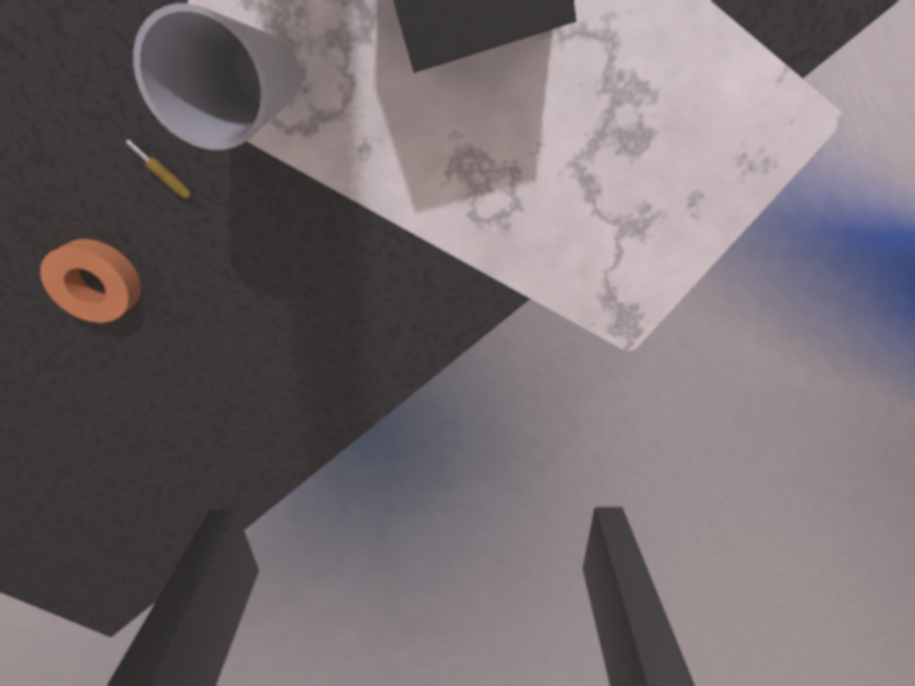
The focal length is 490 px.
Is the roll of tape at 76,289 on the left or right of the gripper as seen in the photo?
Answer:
left
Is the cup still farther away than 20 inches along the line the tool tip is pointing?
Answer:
no
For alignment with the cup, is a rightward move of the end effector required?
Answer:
no
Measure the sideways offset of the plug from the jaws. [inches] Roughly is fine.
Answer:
left by 8 inches
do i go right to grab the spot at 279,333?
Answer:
no
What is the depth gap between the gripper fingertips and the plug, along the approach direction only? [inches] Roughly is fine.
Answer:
around 12 inches
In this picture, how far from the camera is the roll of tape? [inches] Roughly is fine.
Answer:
around 16 inches
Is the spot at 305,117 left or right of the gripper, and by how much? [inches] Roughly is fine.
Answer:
left by 4 inches
